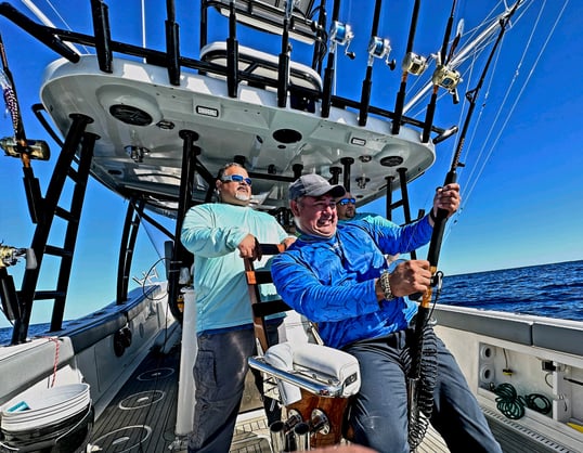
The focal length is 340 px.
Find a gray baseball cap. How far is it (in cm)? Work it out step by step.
Pixel: (314, 186)
Opposite edges: (289, 186), (344, 188)
Size in the image = sqrt((344 - 289)^2 + (188 - 186)^2) = 55 px
Real size ≈ 22.0 cm
Depth = focal length * real size / size in the image = 340 * 22.0 / 55 = 136.0 cm
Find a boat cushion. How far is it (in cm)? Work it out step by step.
Pixel: (315, 364)
Opposite edges: (266, 352), (359, 375)
Size in the image = sqrt((359 - 266)^2 + (375 - 352)^2) = 96 px
Real size ≈ 29.8 cm
Depth = focal length * real size / size in the image = 340 * 29.8 / 96 = 105.5 cm
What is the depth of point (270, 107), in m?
1.979
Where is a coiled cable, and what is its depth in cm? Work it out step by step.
Pixel: (519, 402)
Opposite edges: (496, 398), (552, 406)
Size in the image = sqrt((552 - 496)^2 + (406 - 398)^2) = 57 px
Real size ≈ 33.2 cm
Depth = focal length * real size / size in the image = 340 * 33.2 / 57 = 198.0 cm
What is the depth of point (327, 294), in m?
1.134
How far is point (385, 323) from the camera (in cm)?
126.1
